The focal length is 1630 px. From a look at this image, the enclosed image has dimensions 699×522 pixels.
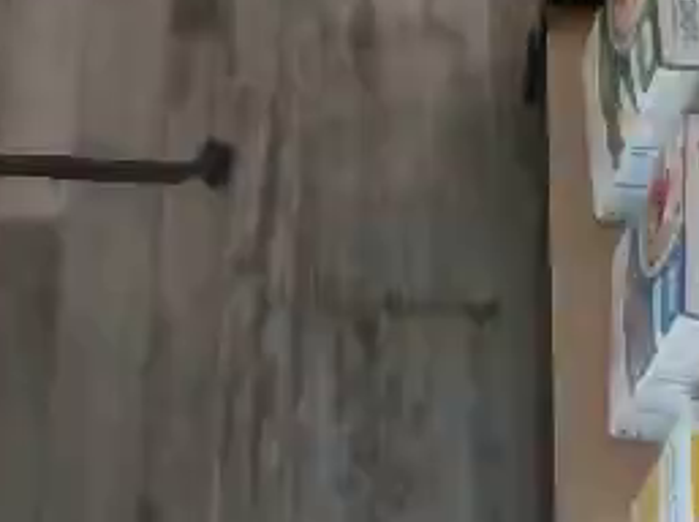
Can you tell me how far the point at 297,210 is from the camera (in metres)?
1.171

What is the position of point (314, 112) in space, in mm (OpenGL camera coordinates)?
(-26, 108, -1204)

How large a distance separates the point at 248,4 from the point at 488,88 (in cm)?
19.2

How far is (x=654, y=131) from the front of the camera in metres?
0.978

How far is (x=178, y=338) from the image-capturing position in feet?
3.715

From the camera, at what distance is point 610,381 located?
40.45 inches

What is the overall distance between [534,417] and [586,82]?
23.4 centimetres

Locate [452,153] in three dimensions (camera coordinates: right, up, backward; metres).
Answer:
(0.075, 0.078, -1.191)

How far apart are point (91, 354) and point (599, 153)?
37.1 cm

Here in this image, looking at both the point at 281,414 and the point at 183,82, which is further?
the point at 183,82

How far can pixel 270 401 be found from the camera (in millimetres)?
1112

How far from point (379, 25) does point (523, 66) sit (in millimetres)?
113

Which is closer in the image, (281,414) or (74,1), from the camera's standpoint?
(281,414)

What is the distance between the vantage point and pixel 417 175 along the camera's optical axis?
3.879 feet

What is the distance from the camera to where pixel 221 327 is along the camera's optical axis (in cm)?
113.4

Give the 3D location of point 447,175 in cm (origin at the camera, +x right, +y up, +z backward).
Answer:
(7.1, 6.2, -118.2)

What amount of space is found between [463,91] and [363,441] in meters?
0.283

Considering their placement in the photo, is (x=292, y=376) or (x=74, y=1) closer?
(x=292, y=376)

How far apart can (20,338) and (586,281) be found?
0.389 metres

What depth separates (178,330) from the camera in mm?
1135

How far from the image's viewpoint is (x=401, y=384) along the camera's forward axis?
1113mm
